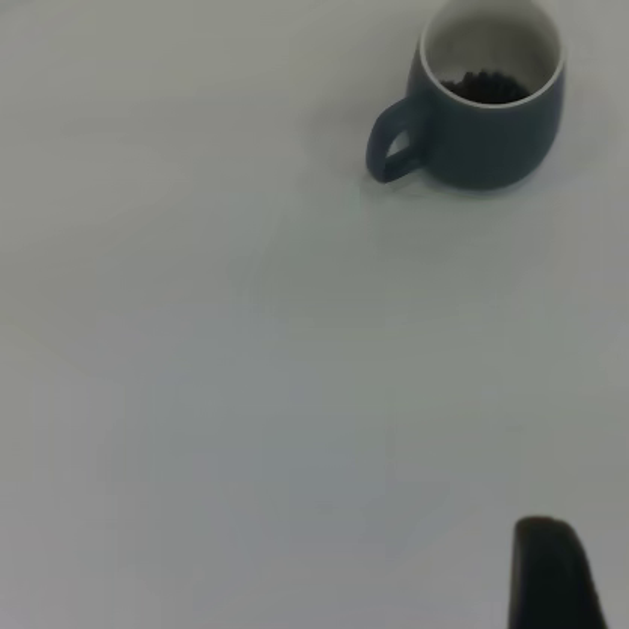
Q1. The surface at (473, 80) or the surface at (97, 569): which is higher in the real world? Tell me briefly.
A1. It's the surface at (473, 80).

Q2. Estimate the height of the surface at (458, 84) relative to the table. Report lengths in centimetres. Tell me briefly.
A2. Its height is 3.6cm.

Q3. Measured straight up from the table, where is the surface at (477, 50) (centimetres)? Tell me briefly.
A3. It's 4.6cm up.

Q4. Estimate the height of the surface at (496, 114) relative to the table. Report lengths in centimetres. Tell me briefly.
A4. Its height is 8.0cm.

